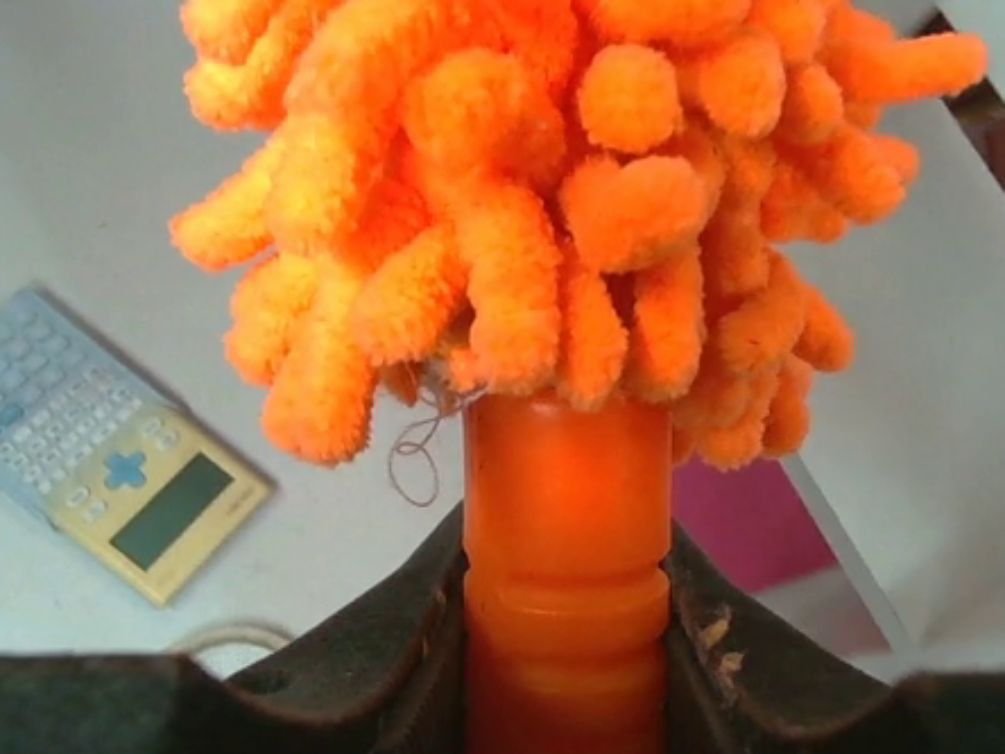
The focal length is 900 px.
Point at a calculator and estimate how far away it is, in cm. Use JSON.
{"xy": [26, 397], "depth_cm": 43.1}
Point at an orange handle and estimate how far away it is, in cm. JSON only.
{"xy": [569, 487], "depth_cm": 10.0}
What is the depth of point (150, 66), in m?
0.524
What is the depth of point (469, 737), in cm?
10.3
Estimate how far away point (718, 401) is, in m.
0.104
